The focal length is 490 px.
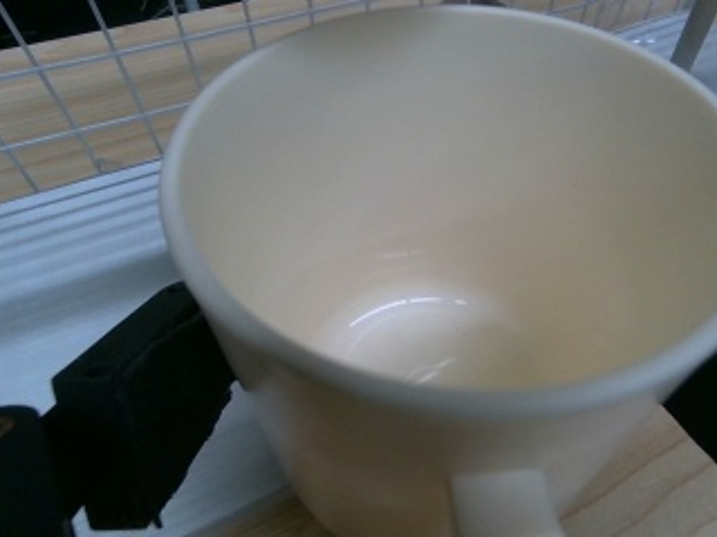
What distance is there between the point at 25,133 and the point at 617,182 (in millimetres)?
278

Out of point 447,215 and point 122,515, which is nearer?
point 122,515

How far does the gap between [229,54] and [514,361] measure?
25.8 cm

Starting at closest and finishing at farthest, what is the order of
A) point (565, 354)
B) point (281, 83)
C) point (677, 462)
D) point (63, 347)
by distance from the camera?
point (281, 83) < point (565, 354) < point (677, 462) < point (63, 347)

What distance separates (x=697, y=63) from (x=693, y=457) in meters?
0.169

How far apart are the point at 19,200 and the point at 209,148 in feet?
0.554

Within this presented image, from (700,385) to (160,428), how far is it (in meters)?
0.083

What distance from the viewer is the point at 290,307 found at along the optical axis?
0.370 feet

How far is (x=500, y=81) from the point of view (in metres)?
0.095

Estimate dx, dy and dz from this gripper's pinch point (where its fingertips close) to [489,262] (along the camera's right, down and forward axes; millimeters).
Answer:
(18, -9, 16)

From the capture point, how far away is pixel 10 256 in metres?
0.184

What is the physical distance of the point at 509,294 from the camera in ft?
0.420

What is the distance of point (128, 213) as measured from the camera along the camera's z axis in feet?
0.632

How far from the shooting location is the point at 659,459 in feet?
0.457

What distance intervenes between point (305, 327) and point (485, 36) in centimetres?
7.6

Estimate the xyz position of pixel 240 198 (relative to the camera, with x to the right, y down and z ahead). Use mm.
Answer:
(-21, -12, 87)

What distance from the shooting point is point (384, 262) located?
133mm

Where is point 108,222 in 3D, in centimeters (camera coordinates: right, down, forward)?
(-9.4, -1.7, 19.1)

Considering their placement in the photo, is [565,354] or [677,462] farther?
[677,462]

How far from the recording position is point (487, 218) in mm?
120

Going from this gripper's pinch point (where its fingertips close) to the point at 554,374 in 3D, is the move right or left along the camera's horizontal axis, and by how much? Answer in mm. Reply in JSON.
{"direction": "right", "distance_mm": 29}

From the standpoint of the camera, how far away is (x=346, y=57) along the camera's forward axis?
0.301ft

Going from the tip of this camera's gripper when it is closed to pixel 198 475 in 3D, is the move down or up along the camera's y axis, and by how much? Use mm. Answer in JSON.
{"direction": "down", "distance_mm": 48}

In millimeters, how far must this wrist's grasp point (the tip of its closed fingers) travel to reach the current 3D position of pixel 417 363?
20

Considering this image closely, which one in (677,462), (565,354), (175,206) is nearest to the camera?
(175,206)

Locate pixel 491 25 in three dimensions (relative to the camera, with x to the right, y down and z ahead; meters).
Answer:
(0.025, -0.046, 0.090)
